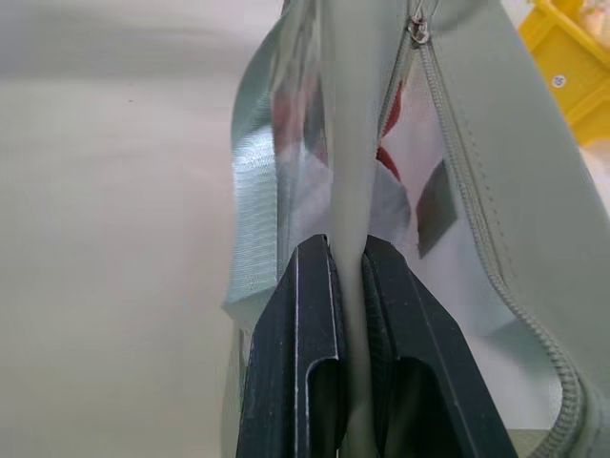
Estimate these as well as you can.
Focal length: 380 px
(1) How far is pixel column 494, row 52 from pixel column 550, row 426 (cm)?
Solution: approx 9.7 centimeters
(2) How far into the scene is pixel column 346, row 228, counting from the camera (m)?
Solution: 0.078 meters from the camera.
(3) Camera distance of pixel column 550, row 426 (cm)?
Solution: Approximately 6.9 centimeters.
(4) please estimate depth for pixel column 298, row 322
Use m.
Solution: I'd say 0.062 meters.
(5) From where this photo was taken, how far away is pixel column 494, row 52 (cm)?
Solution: 10.9 centimeters or so.
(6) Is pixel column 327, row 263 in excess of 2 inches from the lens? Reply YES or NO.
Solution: YES
